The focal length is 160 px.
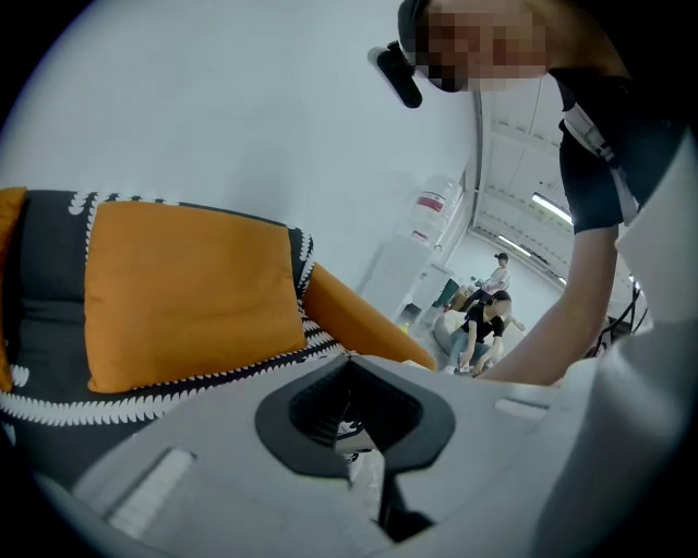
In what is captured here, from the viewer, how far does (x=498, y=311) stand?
1257mm

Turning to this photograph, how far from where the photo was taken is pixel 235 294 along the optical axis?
0.347 m

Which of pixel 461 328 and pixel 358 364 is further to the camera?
pixel 461 328

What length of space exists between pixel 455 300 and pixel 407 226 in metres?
3.354

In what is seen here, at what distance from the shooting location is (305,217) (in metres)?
0.704

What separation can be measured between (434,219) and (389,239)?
0.368 m

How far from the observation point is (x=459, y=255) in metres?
4.433

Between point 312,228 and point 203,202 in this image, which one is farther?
point 312,228

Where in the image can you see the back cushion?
[185,294]

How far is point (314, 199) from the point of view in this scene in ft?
2.253

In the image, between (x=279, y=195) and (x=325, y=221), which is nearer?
(x=279, y=195)

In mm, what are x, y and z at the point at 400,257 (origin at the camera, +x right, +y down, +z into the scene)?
(357, -118, 1076)

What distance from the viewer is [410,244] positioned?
1031 millimetres

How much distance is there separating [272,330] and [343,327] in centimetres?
23.8

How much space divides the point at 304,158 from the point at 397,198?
742mm

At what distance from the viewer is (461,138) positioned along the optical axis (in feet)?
4.445

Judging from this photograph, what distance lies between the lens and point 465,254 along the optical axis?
4.354m

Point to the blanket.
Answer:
[44, 392]

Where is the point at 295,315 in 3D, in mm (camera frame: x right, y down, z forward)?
(-149, 114, 445)
